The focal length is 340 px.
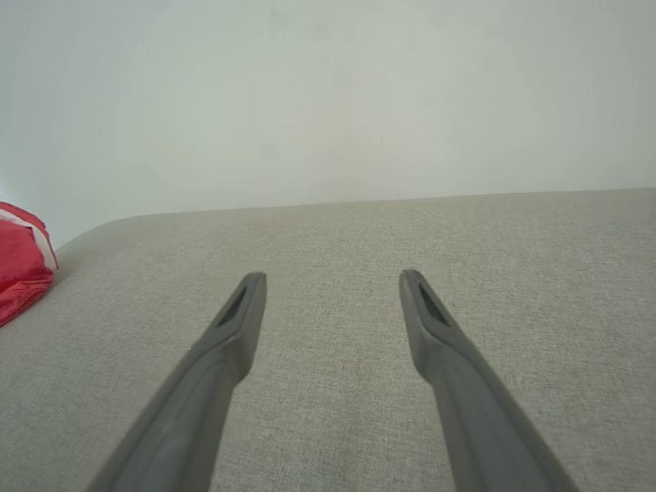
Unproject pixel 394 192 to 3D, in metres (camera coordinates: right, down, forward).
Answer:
(0.116, -0.093, 0.587)

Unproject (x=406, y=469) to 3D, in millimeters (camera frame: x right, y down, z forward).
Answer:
(38, 108, 151)

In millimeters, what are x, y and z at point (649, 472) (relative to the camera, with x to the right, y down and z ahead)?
(140, 98, 125)

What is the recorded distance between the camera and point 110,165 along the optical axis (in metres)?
0.780

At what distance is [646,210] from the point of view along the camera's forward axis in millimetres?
291

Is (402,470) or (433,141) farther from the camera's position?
(433,141)

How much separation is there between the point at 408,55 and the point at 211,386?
0.524m

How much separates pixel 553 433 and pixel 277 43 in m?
0.584

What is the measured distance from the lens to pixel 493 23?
43.1 centimetres

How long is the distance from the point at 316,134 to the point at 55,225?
852 millimetres

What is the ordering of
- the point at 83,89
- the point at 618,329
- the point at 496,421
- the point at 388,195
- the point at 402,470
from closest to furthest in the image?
the point at 496,421
the point at 402,470
the point at 618,329
the point at 388,195
the point at 83,89

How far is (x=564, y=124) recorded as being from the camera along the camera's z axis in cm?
45.4

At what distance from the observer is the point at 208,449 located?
67 mm

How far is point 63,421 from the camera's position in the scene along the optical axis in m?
0.228

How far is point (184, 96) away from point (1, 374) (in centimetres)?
51.4

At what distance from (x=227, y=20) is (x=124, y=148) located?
0.368 m

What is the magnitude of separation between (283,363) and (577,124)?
50.1cm

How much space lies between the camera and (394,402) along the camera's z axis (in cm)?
18.1

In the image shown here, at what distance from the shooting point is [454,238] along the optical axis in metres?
0.306

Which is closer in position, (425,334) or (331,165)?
(425,334)

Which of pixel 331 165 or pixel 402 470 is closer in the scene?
pixel 402 470

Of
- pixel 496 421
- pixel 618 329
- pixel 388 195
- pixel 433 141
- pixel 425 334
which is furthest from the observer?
pixel 388 195

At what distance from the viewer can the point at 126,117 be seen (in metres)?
0.699
